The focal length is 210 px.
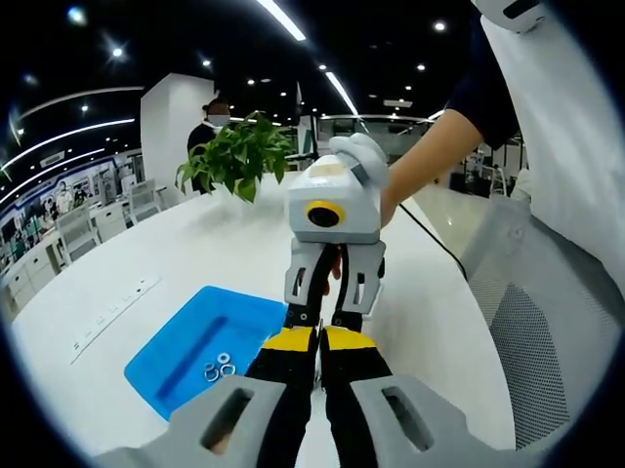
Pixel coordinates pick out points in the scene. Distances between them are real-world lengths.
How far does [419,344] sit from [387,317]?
0.059 meters

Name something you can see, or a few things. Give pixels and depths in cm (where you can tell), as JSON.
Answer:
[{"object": "leafy green plant", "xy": [239, 151], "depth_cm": 50.4}, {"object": "grey mesh chair", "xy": [547, 331]}]

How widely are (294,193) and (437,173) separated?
7.67 inches

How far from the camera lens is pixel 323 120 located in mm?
5167

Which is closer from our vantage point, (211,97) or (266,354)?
(266,354)

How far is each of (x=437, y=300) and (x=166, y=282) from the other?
476 millimetres

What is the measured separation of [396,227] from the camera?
0.509 metres

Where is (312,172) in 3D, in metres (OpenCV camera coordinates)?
(-0.003, -0.045, 0.144)

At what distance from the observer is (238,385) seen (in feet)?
0.163

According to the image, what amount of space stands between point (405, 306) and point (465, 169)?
18.407ft

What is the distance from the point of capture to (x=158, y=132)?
7.093 ft

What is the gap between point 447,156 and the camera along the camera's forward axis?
209mm

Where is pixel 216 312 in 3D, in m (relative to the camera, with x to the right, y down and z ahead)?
(-0.132, 0.102, 0.235)

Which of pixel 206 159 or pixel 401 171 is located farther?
pixel 206 159

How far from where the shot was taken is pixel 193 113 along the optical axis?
2486mm

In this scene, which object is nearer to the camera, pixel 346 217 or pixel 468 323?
pixel 346 217

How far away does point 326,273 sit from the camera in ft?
0.598

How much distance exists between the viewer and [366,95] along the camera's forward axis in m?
4.404
